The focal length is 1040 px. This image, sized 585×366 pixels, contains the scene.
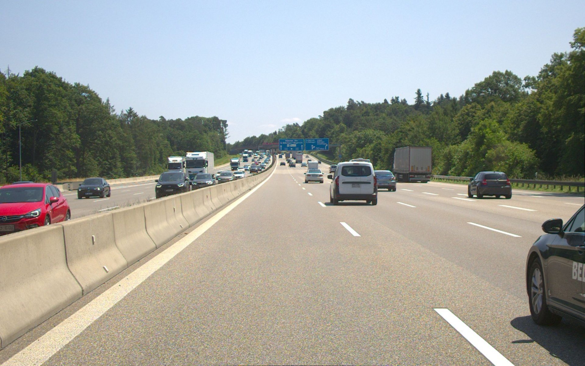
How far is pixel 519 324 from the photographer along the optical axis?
10.1m

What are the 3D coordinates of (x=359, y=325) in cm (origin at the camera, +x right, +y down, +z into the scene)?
(66, 139, 999)

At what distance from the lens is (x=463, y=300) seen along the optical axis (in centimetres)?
1196

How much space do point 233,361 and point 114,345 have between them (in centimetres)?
120

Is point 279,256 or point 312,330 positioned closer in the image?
point 312,330

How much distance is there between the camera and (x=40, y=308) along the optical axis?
985 cm

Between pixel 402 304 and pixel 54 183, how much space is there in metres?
19.9

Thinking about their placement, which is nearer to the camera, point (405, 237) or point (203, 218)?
point (405, 237)

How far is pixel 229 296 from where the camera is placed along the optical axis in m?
12.1

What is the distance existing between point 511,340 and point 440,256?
8.66 meters

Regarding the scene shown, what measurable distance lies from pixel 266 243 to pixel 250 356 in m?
12.2

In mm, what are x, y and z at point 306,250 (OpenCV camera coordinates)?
(283, 1276, 18816)

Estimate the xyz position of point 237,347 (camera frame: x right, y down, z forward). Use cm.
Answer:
(-45, 141, 884)

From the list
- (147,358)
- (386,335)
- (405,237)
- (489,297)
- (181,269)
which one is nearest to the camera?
(147,358)

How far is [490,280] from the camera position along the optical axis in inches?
557

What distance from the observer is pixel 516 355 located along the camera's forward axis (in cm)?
848

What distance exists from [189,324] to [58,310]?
133 centimetres

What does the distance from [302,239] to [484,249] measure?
3935mm

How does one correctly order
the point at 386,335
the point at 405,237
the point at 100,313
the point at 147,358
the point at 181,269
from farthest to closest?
the point at 405,237 > the point at 181,269 > the point at 100,313 > the point at 386,335 > the point at 147,358

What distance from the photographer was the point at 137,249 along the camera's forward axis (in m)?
16.2

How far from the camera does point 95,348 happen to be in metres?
8.76

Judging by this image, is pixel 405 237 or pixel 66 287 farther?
pixel 405 237

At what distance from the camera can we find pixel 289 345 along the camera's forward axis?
8902 millimetres
